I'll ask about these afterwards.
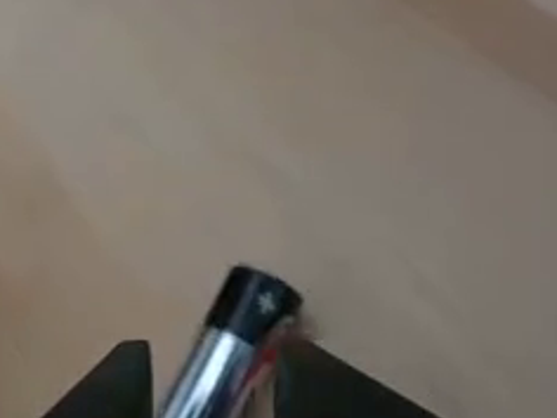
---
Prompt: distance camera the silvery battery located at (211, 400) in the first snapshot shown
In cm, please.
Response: 12.4

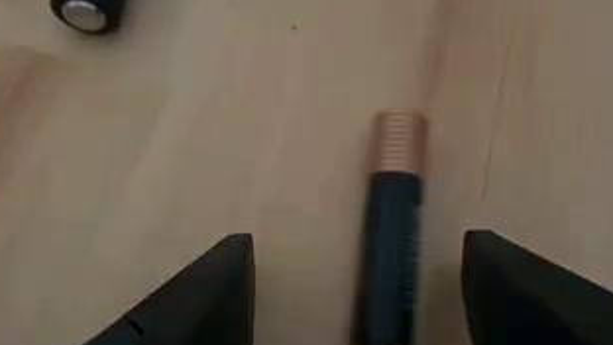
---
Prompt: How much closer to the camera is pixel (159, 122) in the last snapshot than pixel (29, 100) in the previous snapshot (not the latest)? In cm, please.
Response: 5.8

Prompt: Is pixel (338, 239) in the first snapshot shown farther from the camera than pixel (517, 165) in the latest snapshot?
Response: Yes

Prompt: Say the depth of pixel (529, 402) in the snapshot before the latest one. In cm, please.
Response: 12.6

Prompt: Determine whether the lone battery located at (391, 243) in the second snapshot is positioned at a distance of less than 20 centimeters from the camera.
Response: Yes

